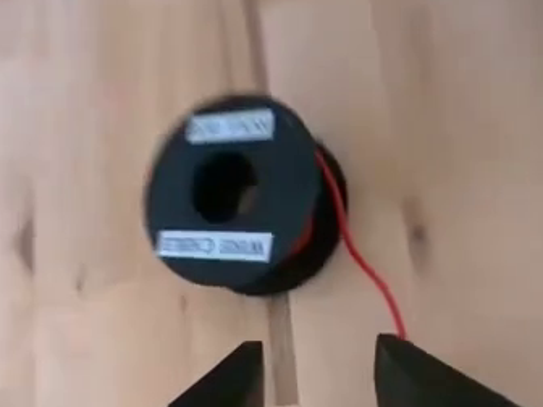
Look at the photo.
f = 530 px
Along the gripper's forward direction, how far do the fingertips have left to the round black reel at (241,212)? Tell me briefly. 80 millimetres ahead.
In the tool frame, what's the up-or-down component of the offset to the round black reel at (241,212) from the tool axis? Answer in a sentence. Move 14 millimetres up.
